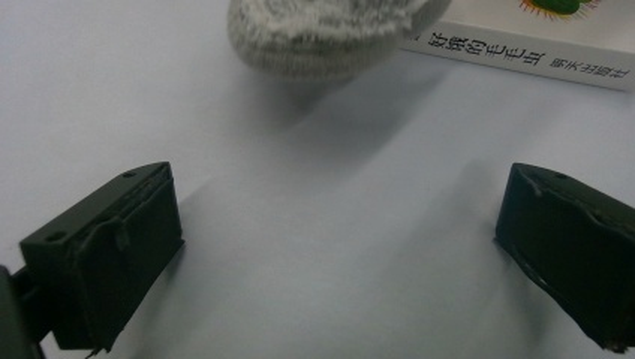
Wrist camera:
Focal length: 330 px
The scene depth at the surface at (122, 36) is 128 mm.
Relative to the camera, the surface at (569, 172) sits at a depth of 108 mm.
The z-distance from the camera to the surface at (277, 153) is 109 mm.
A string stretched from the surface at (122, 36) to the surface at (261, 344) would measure 126 mm.
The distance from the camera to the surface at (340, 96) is 119 mm.
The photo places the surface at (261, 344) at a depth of 87 mm.
